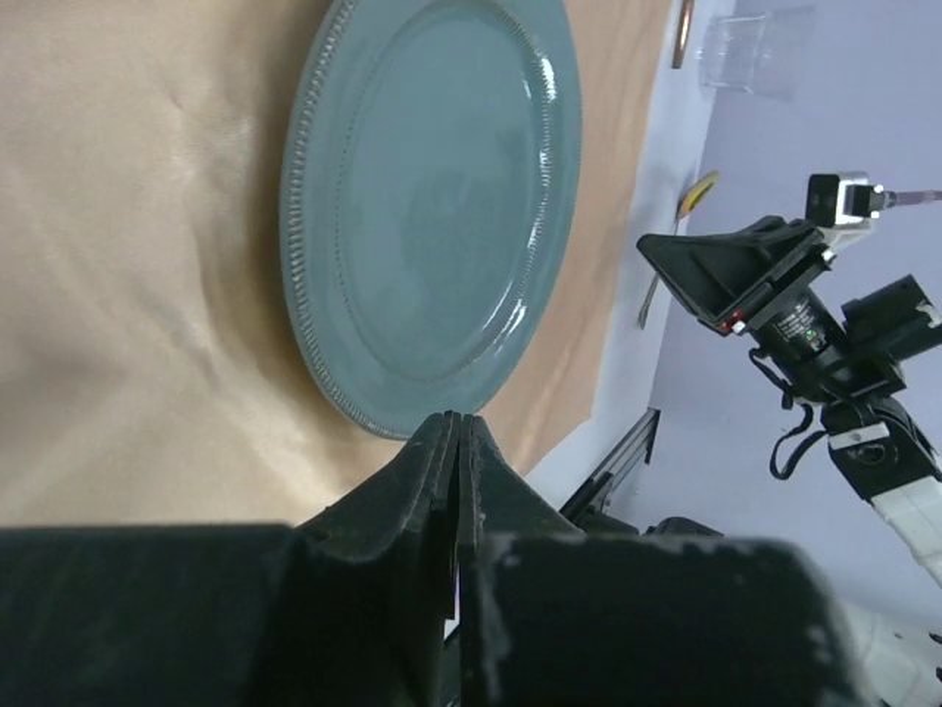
The grey-green plate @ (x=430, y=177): nearer than 7 cm to the end effector's fingertips? Answer yes or no.
no
